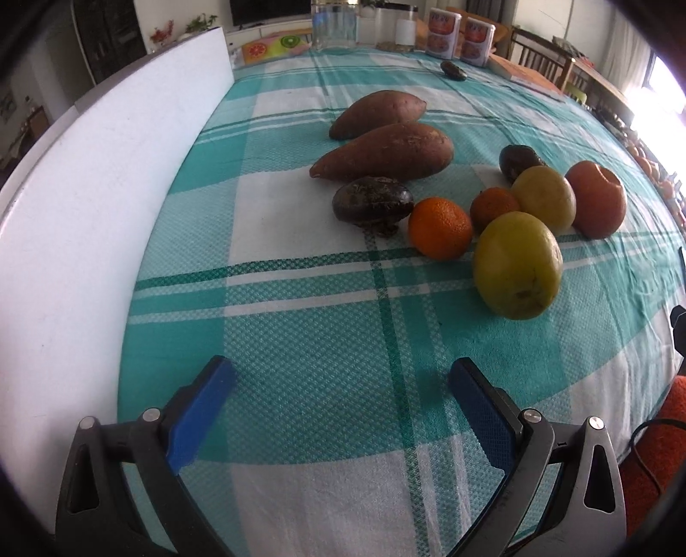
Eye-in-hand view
Question: Which one is farther, camera-wise: the green-yellow fruit at (x=517, y=266) or the cloth at (x=300, y=334)?
Answer: the cloth

Question: the camera and the dark fruit at (x=373, y=206) more than 2 in apart? Write 1 for yes and 0 for no.
Answer: 1

Question: Ranking the orange at (x=440, y=234) and pixel (x=173, y=252) by distance from the camera, which comes out farther?
Answer: pixel (x=173, y=252)

Question: Is it the case that pixel (x=453, y=284) is closer to the camera than pixel (x=522, y=217)? Write 1 for yes and 0 for no.
Answer: 0

